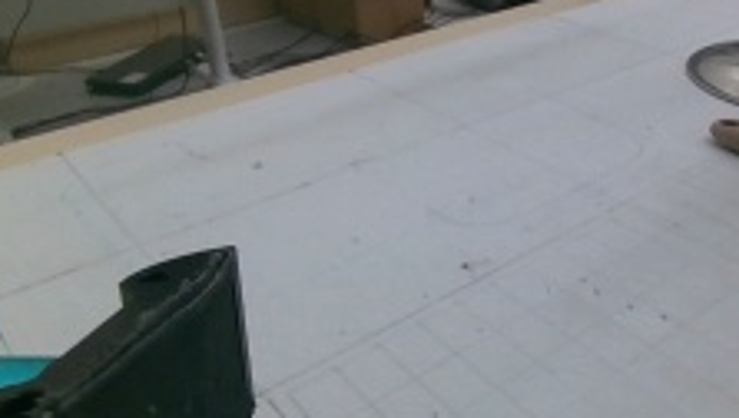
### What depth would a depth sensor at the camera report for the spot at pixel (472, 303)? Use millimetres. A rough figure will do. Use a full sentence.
Along the camera's viewing axis, the spot at pixel (472, 303) is 303 mm out.

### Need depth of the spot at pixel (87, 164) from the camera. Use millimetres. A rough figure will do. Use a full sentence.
From the lens, the spot at pixel (87, 164) is about 452 mm away.

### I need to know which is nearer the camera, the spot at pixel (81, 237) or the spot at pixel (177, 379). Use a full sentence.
Comparing how far the spot at pixel (81, 237) and the spot at pixel (177, 379) are from the camera, the nearer is the spot at pixel (177, 379).

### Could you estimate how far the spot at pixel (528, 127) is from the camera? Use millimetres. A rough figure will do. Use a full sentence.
The spot at pixel (528, 127) lies at roughly 445 mm from the camera.

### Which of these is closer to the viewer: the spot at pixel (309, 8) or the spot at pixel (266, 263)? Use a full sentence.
Looking at the spot at pixel (309, 8) and the spot at pixel (266, 263), the camera sits closer to the spot at pixel (266, 263).

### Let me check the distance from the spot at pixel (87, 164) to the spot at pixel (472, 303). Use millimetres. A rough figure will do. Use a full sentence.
Measured point to point, the spot at pixel (87, 164) and the spot at pixel (472, 303) are 260 mm apart.

